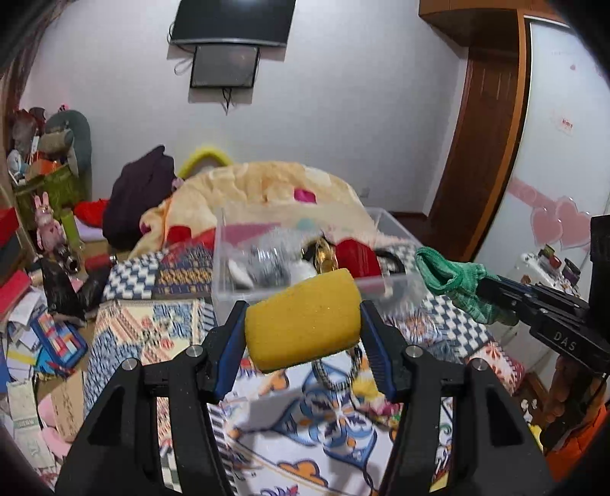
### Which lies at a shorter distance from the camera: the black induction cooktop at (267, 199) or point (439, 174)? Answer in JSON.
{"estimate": null}

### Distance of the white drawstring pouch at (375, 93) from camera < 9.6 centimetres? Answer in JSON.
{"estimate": null}

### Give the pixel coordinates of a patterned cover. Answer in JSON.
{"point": [313, 420]}

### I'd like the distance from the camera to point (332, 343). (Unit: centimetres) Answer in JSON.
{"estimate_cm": 10.0}

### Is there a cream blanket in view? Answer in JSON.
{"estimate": true}

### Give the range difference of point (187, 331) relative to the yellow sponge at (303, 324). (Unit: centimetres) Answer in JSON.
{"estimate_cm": 11.4}

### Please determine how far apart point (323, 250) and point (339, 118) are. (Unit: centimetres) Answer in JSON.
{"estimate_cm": 155.8}

